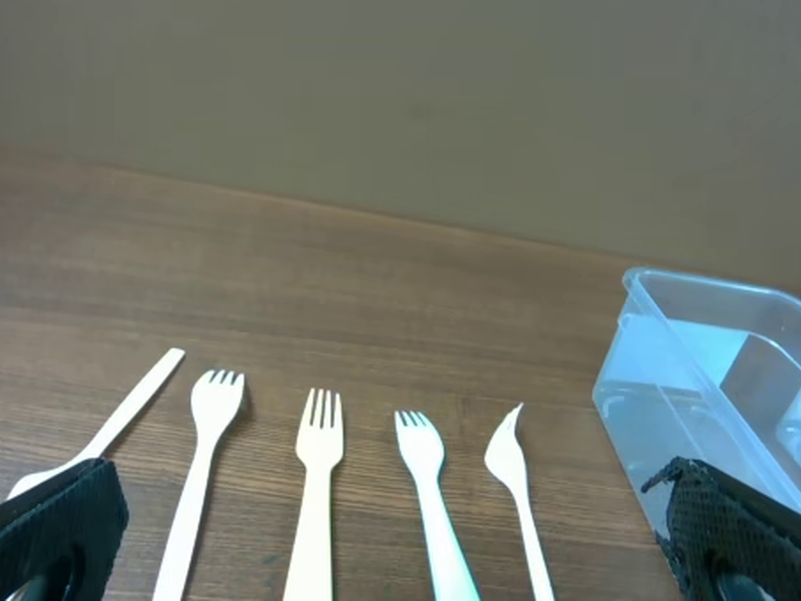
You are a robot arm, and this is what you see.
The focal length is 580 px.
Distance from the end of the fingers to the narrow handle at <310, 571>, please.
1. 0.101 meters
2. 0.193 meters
2
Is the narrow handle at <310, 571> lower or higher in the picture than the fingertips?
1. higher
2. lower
2
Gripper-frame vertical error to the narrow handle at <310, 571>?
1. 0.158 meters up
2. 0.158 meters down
2
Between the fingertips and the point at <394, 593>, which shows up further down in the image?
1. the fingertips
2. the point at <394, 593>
2
